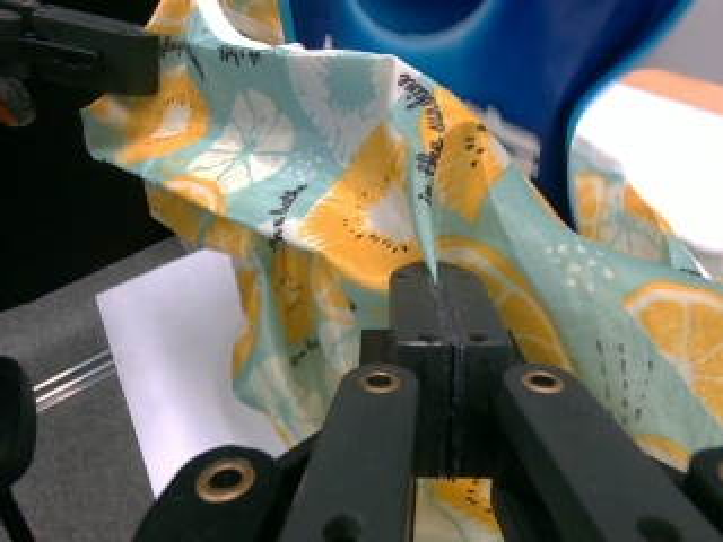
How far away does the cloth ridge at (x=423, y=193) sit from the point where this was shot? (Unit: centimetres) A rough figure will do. approx. 11 cm
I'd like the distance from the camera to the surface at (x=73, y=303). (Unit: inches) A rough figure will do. approx. 56 in
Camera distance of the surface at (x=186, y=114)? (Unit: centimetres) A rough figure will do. approx. 19 cm
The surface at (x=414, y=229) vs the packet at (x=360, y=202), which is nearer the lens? the surface at (x=414, y=229)
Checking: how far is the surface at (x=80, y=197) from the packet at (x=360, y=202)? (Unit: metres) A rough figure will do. approx. 1.23 m
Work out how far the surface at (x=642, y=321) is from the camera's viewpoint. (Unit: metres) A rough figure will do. approx. 0.09 m
